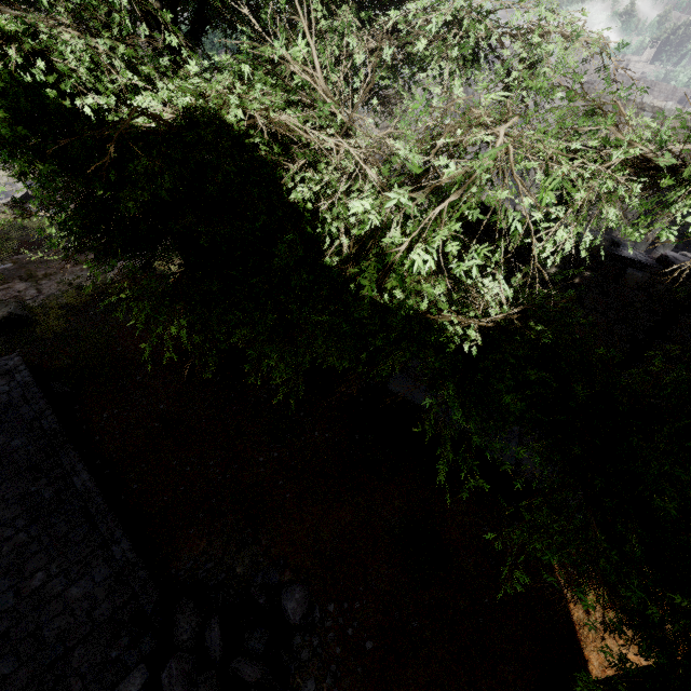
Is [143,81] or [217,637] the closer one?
[143,81]

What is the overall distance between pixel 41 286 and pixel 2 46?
12737 millimetres

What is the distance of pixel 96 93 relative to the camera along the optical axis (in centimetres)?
427

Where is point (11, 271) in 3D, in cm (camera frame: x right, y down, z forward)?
(-1311, -290, 1355)

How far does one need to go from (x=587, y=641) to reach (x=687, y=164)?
915 cm

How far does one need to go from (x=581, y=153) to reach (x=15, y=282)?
59.0 feet

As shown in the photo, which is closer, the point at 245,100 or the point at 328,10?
the point at 245,100

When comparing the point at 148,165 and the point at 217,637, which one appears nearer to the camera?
the point at 148,165

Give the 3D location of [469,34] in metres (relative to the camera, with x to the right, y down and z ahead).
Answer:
(1.64, -4.12, 4.57)

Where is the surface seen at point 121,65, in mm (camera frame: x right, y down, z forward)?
(-2591, -3241, 3996)

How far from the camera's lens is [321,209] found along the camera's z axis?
3537mm

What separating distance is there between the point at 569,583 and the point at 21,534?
9.66 meters

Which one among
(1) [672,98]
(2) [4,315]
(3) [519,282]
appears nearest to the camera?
(3) [519,282]

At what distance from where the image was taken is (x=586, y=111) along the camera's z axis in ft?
7.39

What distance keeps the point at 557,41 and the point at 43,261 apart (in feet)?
59.5

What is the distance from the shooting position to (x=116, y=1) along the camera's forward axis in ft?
11.2

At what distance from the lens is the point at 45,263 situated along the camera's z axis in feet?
46.6

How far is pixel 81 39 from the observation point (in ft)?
13.9

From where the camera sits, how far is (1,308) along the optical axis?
11.9m

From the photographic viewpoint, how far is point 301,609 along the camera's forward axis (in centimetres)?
701

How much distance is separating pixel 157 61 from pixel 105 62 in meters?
0.59

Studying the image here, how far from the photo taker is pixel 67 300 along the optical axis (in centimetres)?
1272

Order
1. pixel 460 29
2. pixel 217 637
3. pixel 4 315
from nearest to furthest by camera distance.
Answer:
pixel 460 29, pixel 217 637, pixel 4 315
